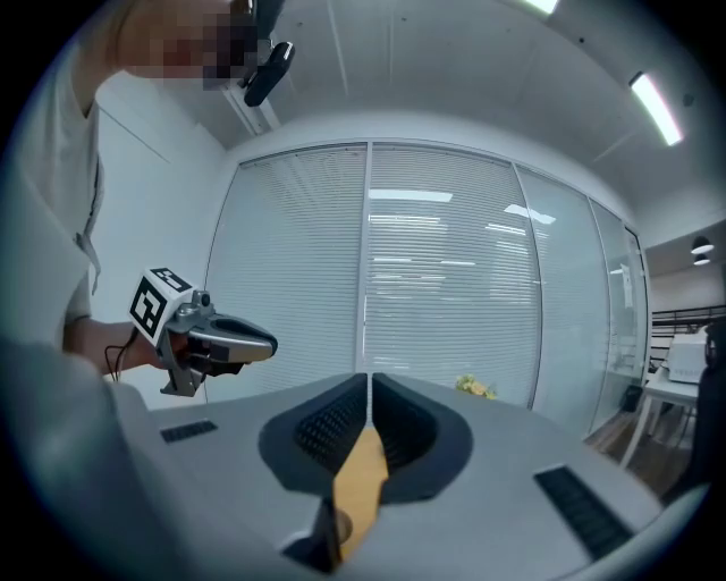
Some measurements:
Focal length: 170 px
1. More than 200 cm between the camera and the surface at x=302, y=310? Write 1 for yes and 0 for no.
0
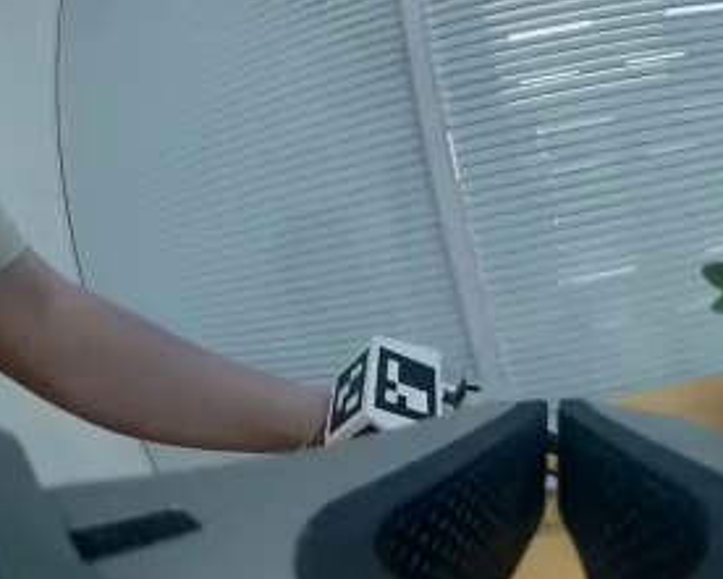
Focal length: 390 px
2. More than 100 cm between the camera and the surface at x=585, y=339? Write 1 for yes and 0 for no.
0
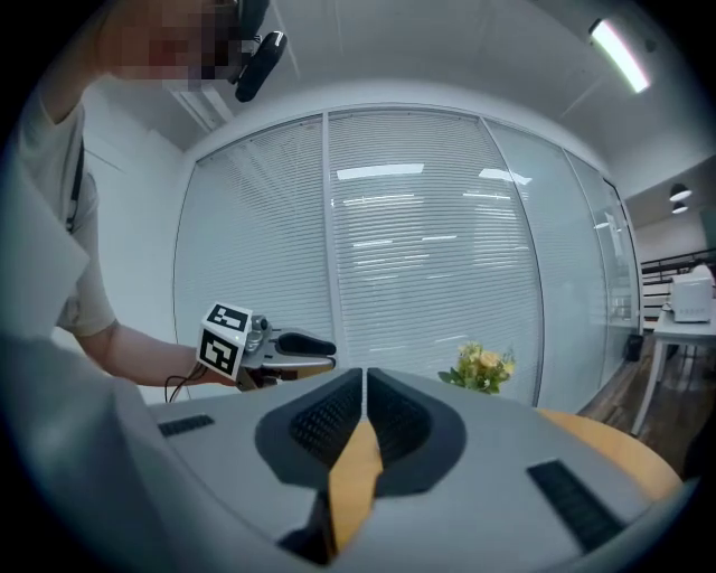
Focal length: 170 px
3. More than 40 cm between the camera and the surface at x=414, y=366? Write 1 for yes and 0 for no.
1
